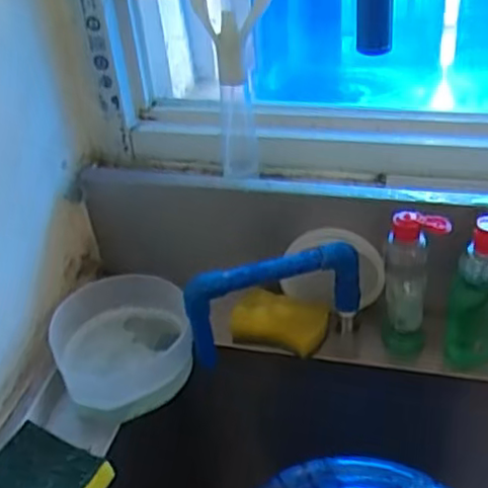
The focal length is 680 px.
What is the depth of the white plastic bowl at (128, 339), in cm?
71.8
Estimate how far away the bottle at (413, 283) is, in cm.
69.6
